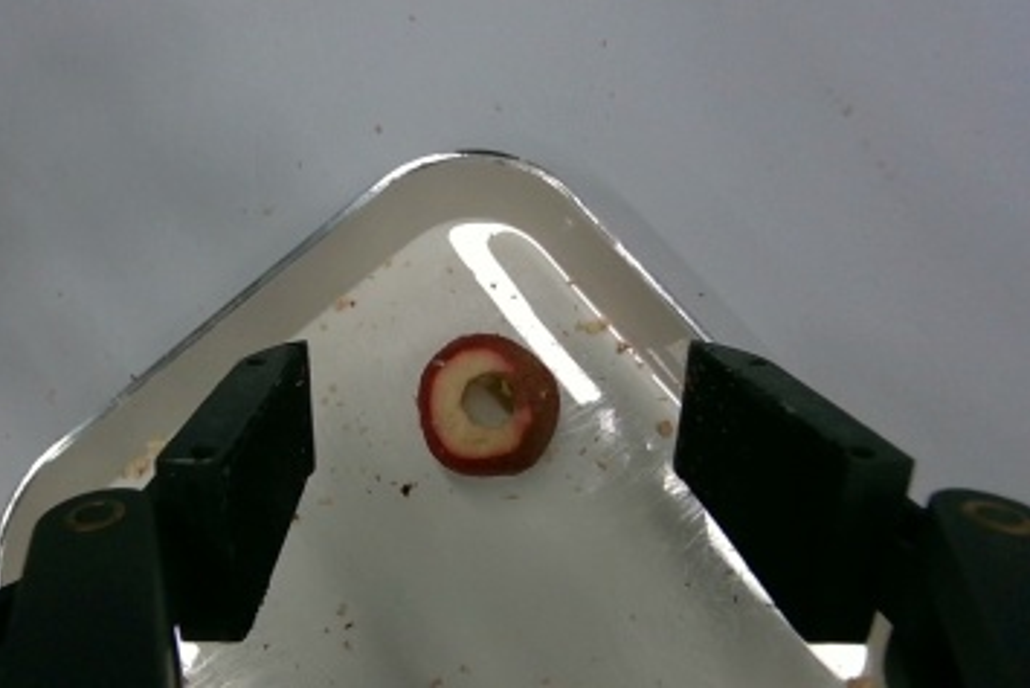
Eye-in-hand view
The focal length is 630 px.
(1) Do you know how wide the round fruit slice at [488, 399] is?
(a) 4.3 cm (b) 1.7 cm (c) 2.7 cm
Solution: (c) 2.7 cm
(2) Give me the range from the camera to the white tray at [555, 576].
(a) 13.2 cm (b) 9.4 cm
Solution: (a) 13.2 cm
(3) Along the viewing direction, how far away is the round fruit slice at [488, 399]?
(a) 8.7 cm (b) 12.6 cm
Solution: (b) 12.6 cm
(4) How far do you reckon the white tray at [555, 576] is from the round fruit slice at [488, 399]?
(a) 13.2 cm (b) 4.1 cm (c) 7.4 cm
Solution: (b) 4.1 cm
